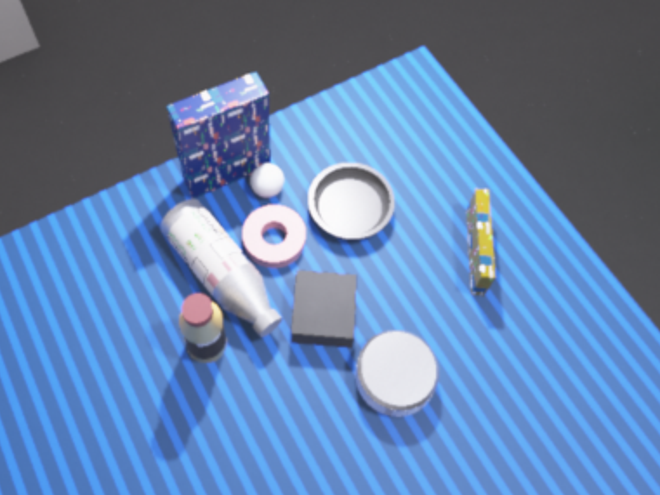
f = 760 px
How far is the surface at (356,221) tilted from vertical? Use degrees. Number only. 90
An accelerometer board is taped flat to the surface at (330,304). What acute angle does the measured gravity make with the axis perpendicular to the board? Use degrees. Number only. 0
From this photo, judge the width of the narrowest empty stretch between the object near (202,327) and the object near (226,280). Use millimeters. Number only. 14
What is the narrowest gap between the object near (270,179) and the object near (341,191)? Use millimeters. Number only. 34
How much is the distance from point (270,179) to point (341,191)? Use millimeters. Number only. 91
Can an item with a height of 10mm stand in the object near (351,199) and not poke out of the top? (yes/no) yes
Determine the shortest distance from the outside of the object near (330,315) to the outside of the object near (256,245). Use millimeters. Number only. 21
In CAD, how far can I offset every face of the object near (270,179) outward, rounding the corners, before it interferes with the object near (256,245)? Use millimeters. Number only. 14
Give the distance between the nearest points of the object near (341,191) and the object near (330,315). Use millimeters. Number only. 48
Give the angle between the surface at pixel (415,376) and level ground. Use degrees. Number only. 0
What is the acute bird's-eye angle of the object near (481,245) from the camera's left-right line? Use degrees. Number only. 88
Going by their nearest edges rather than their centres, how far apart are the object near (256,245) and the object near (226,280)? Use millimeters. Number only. 12
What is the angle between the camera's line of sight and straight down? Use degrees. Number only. 25
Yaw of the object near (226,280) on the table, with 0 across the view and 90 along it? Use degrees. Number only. 50
